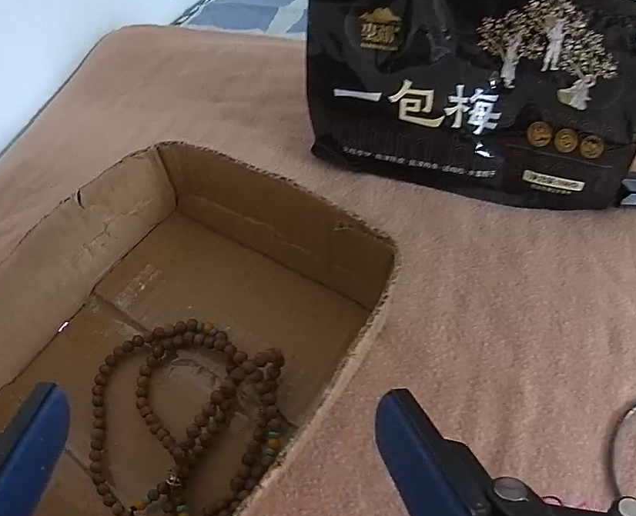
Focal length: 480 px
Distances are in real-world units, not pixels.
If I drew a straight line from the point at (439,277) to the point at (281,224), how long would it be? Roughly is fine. around 10 centimeters
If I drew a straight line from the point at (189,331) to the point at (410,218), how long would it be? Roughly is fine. around 16 centimeters
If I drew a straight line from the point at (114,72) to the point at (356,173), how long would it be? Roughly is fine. around 28 centimeters
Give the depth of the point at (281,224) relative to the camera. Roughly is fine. around 26 centimeters
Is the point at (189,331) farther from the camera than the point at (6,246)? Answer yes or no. no
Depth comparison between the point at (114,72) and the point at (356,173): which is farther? the point at (114,72)
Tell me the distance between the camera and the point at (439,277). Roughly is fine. around 28 centimeters
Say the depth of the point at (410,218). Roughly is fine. around 31 centimeters
